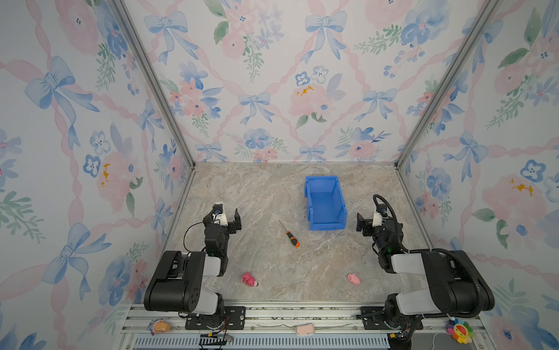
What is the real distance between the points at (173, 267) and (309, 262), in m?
0.535
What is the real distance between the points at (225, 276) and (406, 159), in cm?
108.4
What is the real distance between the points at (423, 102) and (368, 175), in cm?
40.9
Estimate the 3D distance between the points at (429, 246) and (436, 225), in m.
0.097
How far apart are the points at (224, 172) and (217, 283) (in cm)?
57.3
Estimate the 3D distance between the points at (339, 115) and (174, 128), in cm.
79.0
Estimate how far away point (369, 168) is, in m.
1.206
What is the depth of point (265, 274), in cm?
85.2
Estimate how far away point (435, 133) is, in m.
0.977
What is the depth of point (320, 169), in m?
1.200
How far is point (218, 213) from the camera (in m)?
0.762
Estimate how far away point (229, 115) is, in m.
1.032
